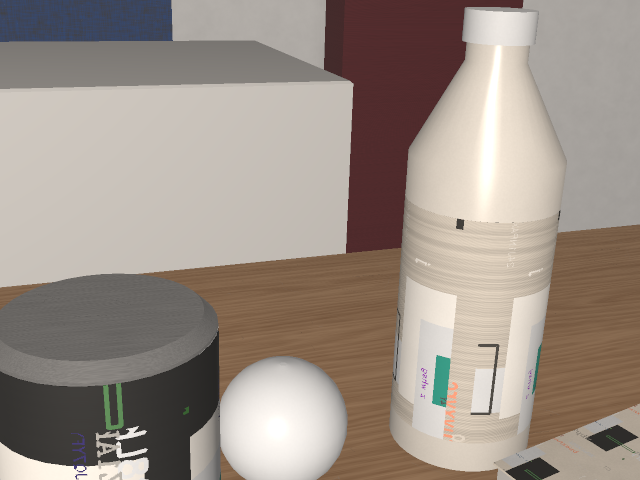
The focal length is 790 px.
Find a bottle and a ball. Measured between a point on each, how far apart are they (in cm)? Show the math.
Bottle: pixel (477, 254), depth ≈ 32.7 cm
Ball: pixel (282, 420), depth ≈ 31.8 cm
Difference in the image plane ≈ 10.4 cm
Depth difference = 32.7 - 31.8 = 0.9 cm
Total distance = sqrt(difference in the image plane^2 + depth difference^2) = sqrt(10.4^2 + 0.9^2) = 10.4 cm
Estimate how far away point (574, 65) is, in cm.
295.7
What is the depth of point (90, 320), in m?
0.223
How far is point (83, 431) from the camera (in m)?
0.203
